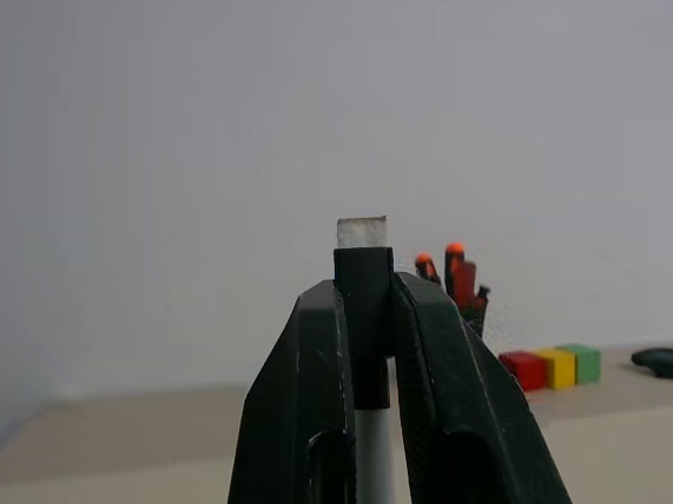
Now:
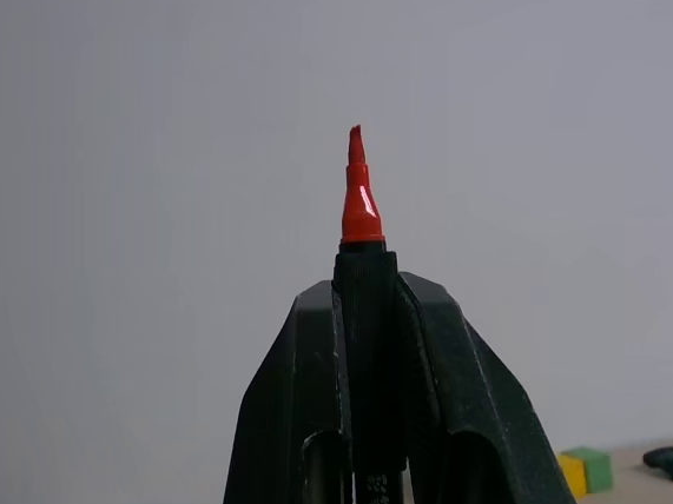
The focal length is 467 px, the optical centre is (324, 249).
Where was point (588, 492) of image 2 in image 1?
[576, 383]
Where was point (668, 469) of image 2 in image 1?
[655, 368]
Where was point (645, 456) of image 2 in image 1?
[633, 355]
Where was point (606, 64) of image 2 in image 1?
out of view
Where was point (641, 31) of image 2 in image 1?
out of view
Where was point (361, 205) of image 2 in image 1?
moved
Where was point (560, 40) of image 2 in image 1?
out of view
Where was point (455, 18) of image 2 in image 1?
out of view
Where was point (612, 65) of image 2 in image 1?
out of view
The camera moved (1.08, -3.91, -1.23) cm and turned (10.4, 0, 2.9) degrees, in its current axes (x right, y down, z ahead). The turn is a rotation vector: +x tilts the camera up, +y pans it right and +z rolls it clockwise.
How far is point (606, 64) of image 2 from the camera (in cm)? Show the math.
Match in image 1: out of view, so can't triangulate
Depth ≈ 80.0 cm
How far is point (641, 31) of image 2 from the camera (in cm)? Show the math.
Match in image 1: out of view, so can't triangulate
Depth ≈ 81.3 cm
